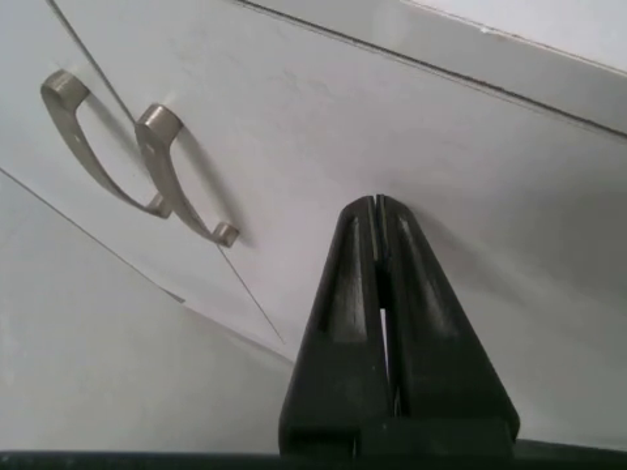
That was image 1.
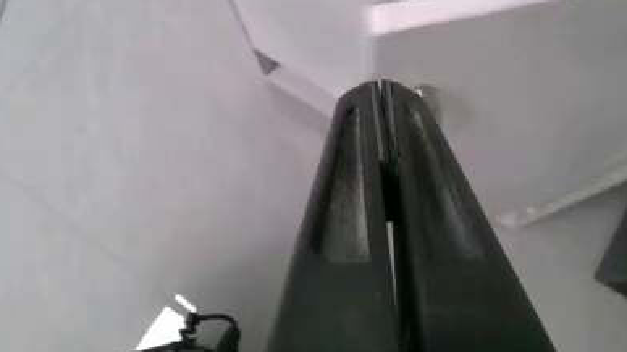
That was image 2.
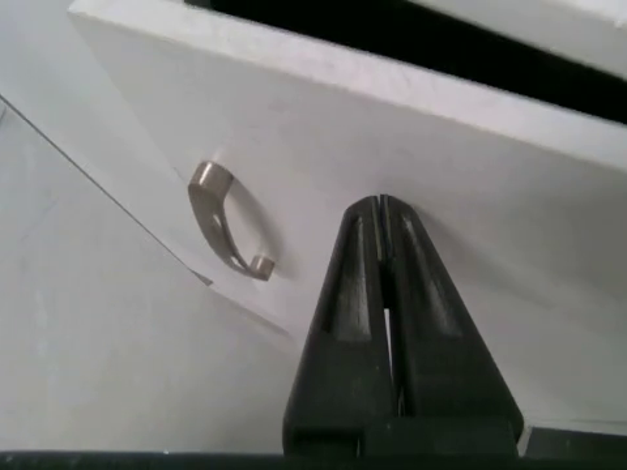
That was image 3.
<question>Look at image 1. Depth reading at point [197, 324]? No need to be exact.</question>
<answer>0.90m</answer>
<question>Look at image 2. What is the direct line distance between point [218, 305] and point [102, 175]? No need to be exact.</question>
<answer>0.36m</answer>
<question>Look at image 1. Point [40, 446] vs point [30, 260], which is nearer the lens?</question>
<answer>point [40, 446]</answer>
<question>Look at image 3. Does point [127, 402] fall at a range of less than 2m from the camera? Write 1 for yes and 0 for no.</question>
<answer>1</answer>
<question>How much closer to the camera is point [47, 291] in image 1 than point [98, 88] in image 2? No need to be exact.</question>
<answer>0.16m</answer>
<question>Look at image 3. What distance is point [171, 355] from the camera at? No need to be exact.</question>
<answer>0.90m</answer>
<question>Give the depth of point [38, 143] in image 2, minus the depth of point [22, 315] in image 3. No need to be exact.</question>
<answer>0.16m</answer>
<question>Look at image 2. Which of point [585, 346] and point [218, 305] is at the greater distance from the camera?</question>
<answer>point [218, 305]</answer>
